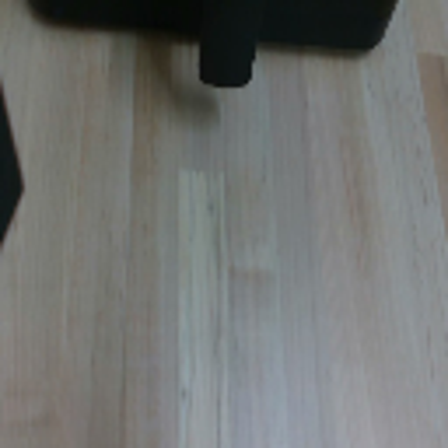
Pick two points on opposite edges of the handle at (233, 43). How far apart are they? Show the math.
Physical size ~ 3.2 cm
Edge pixels: (200, 40), (253, 45)
Size in pixels = sqrt((253 - 200)**2 + (45 - 40)**2) = 53 px
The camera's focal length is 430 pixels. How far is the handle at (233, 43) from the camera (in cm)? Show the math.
Distance from the camera = focal length * physical size / size in pixels = 430 * 3.2 / 53 = 26.0 cm
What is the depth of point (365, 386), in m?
0.273
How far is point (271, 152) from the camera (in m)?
0.316
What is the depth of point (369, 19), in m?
0.332
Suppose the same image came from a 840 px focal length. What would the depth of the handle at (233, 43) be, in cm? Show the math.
Distance from the camera = focal length * physical size / size in pixels = 840 * 3.2 / 53 = 50.7 cm
